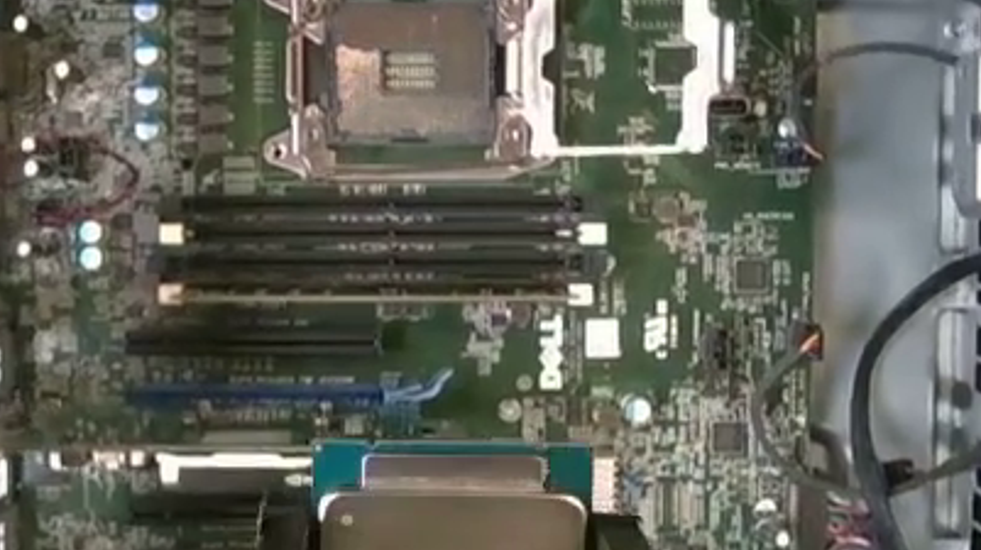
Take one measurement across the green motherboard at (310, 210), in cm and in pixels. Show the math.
Physical size: about 28.5 cm
Edge pixels: (13, 214), (811, 205)
Size in pixels = sqrt((811 - 13)^2 + (214 - 205)^2) = 798 px
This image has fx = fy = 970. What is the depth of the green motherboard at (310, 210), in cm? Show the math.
Distance from the camera = focal length * physical size / size in pixels = 970 * 28.5 / 798 = 34.6 cm
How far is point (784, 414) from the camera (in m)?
0.349
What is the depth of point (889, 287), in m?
0.361
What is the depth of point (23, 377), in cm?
34.9
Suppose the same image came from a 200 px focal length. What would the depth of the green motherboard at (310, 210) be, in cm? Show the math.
Distance from the camera = focal length * physical size / size in pixels = 200 * 28.5 / 798 = 7.1 cm
